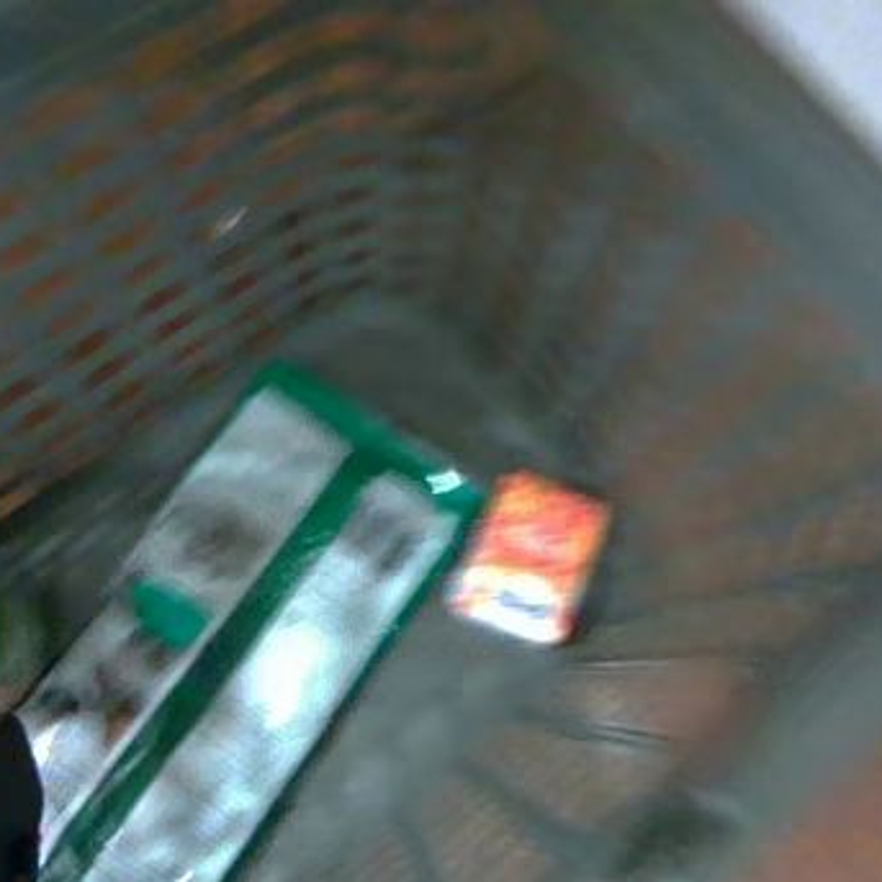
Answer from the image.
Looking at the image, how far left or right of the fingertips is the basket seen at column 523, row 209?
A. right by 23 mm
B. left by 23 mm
A. right by 23 mm

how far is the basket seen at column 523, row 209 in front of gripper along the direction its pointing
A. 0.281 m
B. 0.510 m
A. 0.281 m

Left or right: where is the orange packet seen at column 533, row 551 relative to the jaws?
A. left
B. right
B. right

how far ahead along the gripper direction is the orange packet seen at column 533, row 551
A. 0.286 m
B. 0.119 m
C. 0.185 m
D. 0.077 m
A. 0.286 m

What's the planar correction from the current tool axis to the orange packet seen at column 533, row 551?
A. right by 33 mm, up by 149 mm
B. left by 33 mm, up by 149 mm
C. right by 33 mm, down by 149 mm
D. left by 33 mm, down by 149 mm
C. right by 33 mm, down by 149 mm

